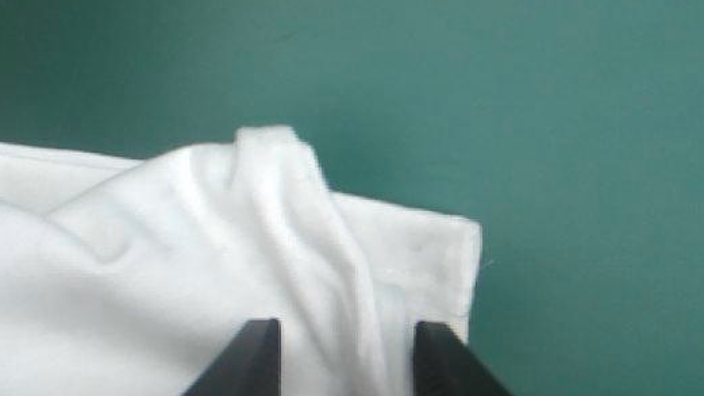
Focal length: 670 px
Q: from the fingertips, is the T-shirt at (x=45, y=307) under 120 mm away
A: Yes
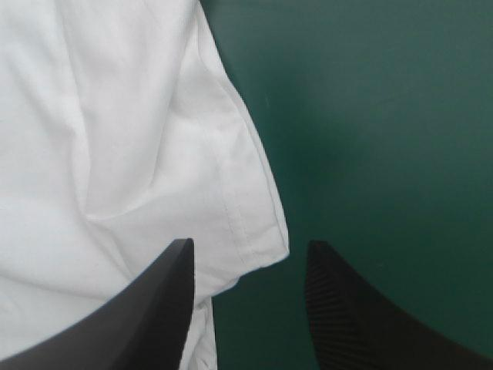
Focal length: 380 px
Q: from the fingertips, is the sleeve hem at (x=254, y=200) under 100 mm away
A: Yes
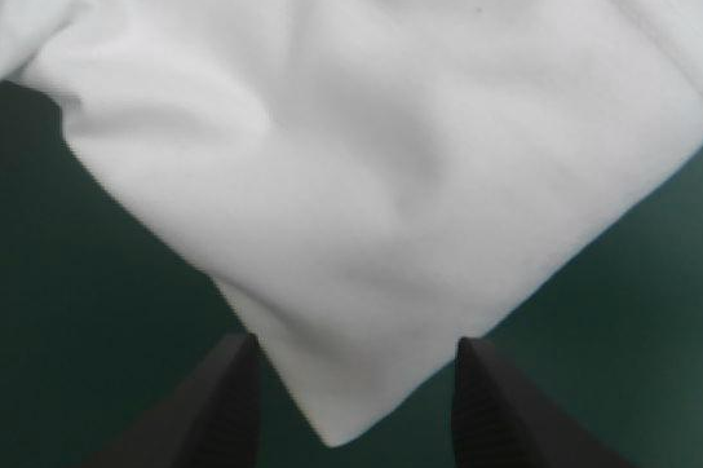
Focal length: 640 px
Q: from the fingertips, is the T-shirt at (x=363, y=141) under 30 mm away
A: No
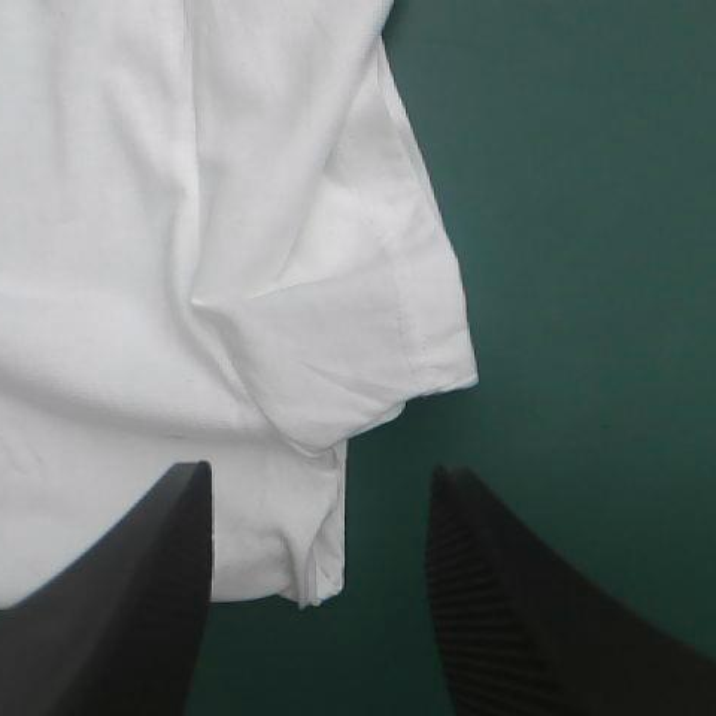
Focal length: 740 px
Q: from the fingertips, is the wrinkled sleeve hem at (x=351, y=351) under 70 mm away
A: No
